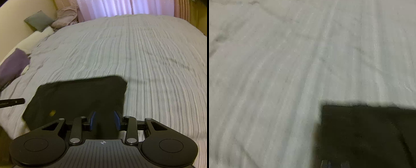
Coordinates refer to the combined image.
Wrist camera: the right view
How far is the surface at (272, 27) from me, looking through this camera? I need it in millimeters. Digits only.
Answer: 496
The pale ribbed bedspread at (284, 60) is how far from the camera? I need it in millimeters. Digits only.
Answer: 390
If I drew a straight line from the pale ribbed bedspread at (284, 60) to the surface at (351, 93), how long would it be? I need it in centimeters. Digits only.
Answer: 14
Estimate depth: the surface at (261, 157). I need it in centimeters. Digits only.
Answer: 24
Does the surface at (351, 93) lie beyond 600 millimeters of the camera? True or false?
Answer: False
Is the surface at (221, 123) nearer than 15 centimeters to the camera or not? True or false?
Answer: False
